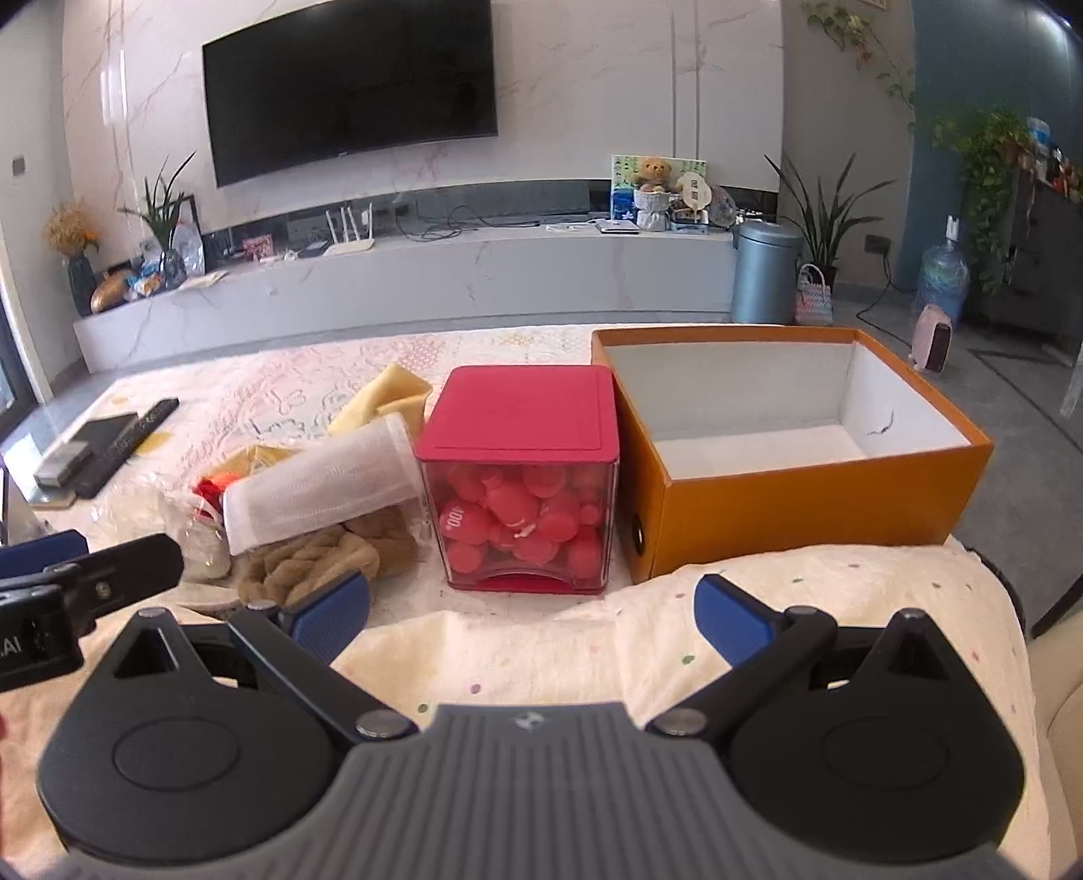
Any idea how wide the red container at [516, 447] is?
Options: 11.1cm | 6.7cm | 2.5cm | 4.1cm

11.1cm

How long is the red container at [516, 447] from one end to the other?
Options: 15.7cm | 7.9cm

15.7cm

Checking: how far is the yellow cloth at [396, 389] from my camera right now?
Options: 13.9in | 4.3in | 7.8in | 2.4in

13.9in

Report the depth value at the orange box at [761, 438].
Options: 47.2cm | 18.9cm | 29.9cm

47.2cm

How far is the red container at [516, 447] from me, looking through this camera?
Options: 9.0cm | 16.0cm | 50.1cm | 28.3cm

28.3cm

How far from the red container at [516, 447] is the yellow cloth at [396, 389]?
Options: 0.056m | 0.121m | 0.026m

0.121m

